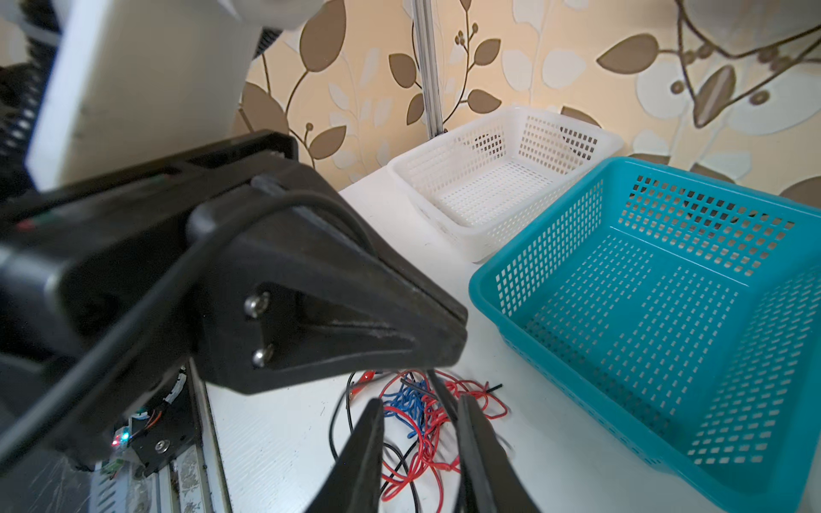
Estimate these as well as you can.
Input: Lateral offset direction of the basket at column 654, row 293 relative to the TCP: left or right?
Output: right
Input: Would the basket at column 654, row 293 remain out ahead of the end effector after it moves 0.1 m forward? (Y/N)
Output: Y
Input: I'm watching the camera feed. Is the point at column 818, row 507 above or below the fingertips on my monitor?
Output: below
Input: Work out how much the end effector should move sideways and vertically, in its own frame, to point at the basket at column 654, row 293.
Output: right: 0.323 m, then down: 0.137 m
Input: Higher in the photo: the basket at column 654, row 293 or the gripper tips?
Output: the basket at column 654, row 293
